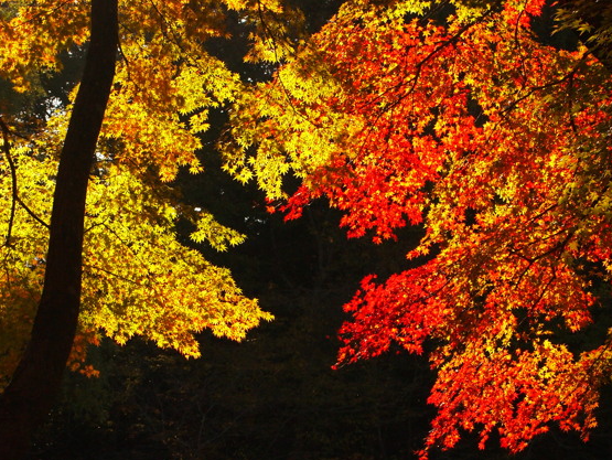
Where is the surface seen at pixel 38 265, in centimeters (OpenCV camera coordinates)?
(-235, 31, 892)

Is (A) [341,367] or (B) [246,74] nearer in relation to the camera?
(A) [341,367]

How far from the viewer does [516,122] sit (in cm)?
725

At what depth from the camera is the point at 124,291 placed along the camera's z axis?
28.4ft

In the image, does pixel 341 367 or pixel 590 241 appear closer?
pixel 590 241

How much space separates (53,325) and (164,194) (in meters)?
3.25

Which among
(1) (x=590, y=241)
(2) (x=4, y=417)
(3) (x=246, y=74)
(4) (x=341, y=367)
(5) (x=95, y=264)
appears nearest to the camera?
(2) (x=4, y=417)

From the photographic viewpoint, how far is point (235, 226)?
1840 cm

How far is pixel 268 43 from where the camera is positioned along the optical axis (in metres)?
7.76

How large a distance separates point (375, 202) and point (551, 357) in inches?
72.1

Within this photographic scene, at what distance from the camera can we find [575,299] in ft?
24.9

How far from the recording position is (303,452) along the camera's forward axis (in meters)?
13.8

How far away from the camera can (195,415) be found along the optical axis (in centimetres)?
1438

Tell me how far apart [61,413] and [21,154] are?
7565 millimetres

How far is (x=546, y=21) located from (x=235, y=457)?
26.2 feet

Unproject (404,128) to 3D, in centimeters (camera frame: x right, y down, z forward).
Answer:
(71, -73, 760)

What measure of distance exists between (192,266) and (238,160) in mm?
1492

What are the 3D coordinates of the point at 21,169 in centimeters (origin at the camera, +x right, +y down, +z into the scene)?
(-236, -50, 849)

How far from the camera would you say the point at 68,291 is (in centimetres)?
511

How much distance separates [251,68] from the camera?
1934cm

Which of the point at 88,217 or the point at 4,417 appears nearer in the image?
the point at 4,417

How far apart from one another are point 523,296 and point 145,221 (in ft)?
10.3

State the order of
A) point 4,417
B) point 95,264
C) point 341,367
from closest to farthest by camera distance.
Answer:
point 4,417 < point 95,264 < point 341,367
